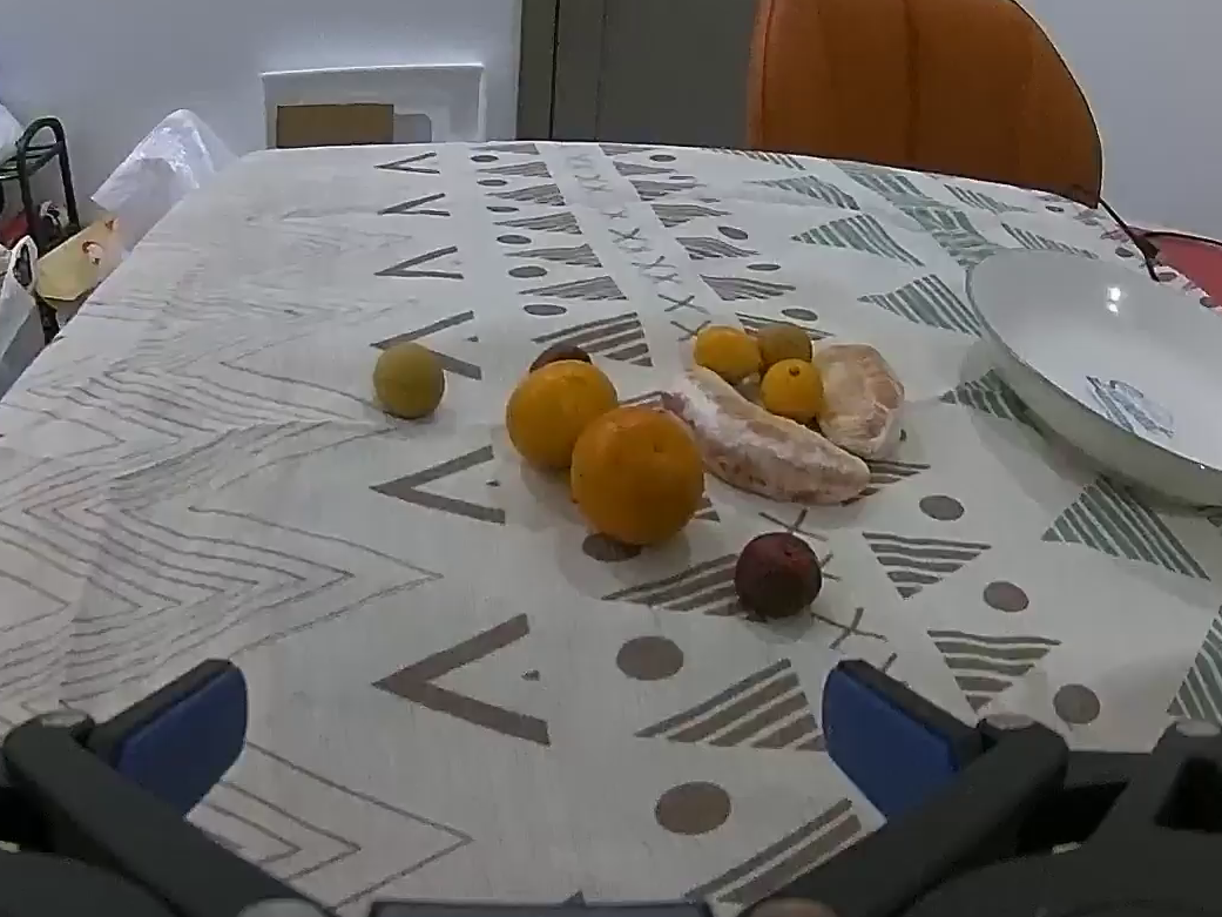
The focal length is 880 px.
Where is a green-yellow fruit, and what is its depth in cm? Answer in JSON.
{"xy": [409, 378], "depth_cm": 31.6}
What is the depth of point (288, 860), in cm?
17.8
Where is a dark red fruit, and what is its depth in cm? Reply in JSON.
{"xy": [776, 574], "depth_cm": 24.5}
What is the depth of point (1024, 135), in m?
0.849
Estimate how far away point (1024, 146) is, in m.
0.852
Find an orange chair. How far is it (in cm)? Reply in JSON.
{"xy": [917, 69], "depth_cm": 84.4}
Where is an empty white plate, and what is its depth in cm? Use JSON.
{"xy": [1146, 369], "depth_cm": 38.2}
